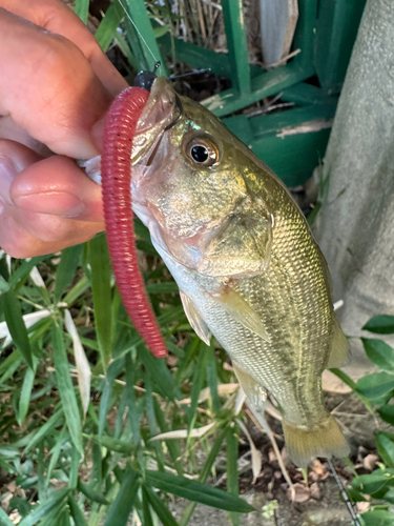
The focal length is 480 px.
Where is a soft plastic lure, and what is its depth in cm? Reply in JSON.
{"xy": [124, 213], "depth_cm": 16.3}
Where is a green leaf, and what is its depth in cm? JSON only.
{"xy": [66, 388], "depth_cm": 30.2}
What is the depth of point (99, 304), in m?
0.269
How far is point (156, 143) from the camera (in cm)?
20.2
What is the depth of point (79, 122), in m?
0.199
